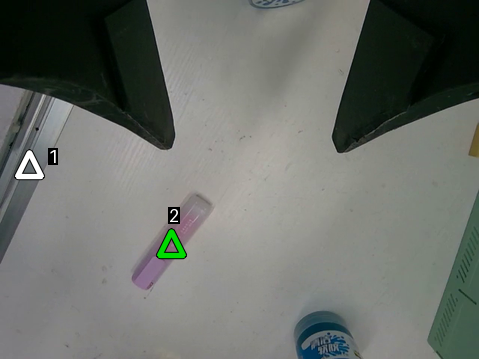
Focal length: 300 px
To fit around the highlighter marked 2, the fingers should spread 28 millimetres.
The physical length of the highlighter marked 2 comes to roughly 116 millimetres.
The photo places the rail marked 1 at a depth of 293 millimetres.
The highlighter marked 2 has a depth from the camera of 300 millimetres.
